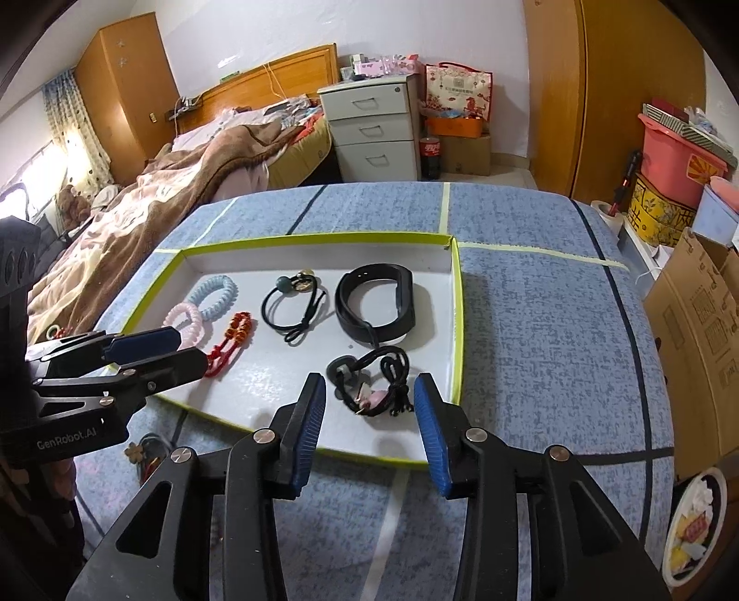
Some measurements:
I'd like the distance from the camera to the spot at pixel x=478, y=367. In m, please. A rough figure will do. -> 0.16 m
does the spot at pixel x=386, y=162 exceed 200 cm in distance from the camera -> No
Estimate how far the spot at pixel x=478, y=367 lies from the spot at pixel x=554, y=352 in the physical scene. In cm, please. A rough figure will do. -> 5 cm
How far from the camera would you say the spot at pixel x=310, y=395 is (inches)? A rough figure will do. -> 4 in
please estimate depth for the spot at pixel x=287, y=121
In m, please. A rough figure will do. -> 1.15 m
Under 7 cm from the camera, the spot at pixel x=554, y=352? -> No
